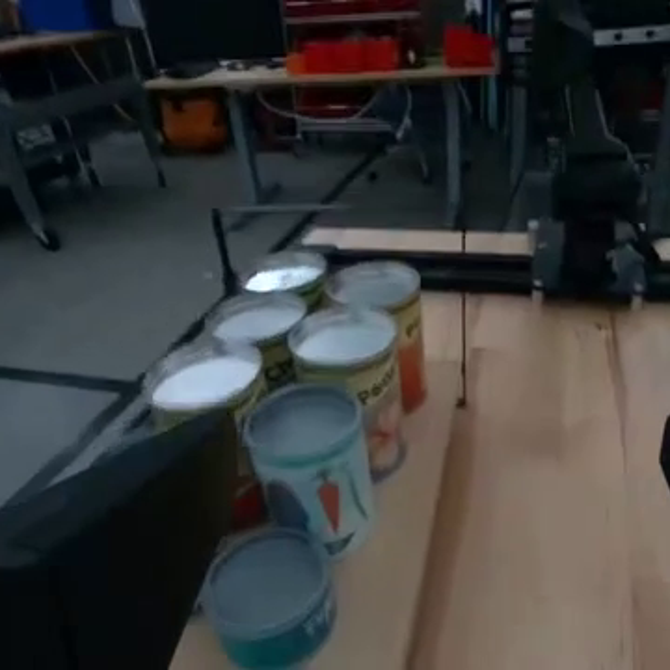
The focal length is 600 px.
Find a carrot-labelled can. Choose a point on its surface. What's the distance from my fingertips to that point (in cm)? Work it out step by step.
Where the fingertips would meet: at (466, 445), depth ≈ 11.0 cm
Carrot-labelled can: at (308, 464), depth ≈ 30.7 cm
Ahead = object depth - fingertip depth = 30.7 - 11.0 = 19.7 cm
Right of the fingertips ≈ -6.2 cm
Down from the fingertips ≈ 4.4 cm
Total distance = sqrt(ahead^2 + right^2 + down^2) = sqrt(19.7^2 + (-6.2)^2 + 4.4^2) = 21.1 cm
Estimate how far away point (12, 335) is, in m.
2.481
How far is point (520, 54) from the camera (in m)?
0.435
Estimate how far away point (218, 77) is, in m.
3.410
